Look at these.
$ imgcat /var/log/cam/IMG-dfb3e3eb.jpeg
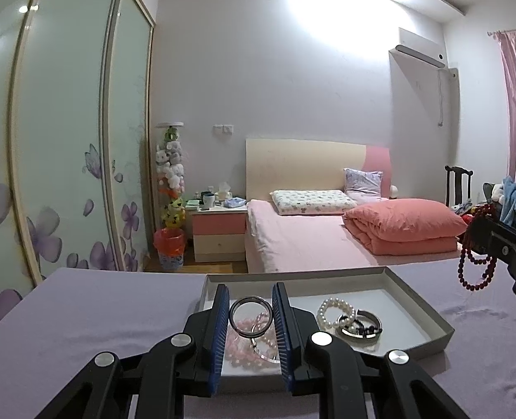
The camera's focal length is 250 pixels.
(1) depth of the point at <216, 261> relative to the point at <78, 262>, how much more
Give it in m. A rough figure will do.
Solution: The depth gap between the point at <78, 262> and the farther point at <216, 261> is 1.1 meters.
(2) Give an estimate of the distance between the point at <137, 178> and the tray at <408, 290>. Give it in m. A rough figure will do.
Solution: The estimated distance from the tray at <408, 290> to the point at <137, 178> is 2.0 meters.
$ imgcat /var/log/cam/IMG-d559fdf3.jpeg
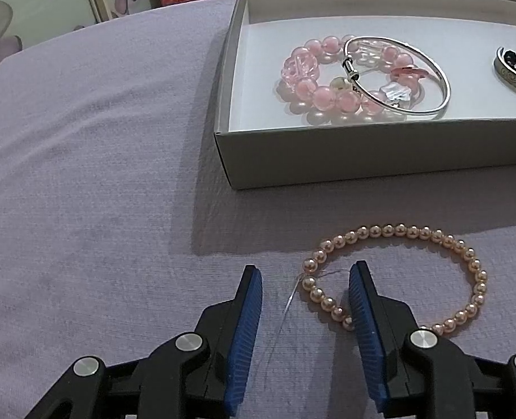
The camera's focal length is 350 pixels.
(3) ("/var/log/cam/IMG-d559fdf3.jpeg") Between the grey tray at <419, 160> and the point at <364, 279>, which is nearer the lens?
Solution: From the camera's viewpoint, the closer of the point at <364, 279> and the grey tray at <419, 160> is the point at <364, 279>.
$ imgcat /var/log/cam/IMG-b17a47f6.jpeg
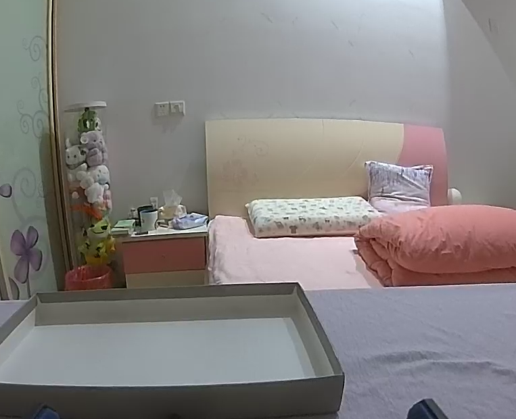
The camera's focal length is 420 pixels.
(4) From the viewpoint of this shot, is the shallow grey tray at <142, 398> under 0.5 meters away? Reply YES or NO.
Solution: YES.
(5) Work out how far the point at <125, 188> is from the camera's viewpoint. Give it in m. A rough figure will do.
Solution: The depth of the point at <125, 188> is 2.3 meters.
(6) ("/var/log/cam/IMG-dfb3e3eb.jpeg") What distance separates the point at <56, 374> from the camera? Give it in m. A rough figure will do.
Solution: The range from the camera to the point at <56, 374> is 0.2 meters.
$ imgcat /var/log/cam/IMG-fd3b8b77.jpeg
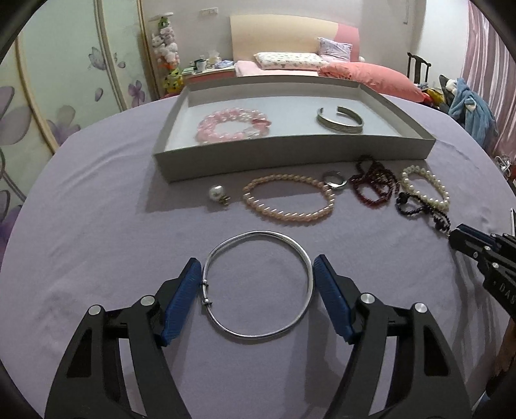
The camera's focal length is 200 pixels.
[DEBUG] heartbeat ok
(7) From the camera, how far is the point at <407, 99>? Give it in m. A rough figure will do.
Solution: The distance between the lens and the point at <407, 99> is 0.9 meters.
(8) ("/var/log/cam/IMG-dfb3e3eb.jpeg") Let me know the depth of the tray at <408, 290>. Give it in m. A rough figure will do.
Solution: The distance between the lens and the tray at <408, 290> is 0.3 meters.
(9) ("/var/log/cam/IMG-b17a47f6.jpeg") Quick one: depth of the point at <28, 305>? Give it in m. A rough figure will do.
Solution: The point at <28, 305> sits 0.4 meters from the camera.
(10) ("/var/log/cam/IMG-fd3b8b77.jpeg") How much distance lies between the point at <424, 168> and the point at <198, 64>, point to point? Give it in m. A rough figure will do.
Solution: Straight-line distance, the point at <424, 168> to the point at <198, 64>: 2.0 meters.
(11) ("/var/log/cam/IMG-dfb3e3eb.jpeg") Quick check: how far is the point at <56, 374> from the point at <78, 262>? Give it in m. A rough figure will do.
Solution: Measured in 3D, the distance from the point at <56, 374> to the point at <78, 262> is 1.1 meters.
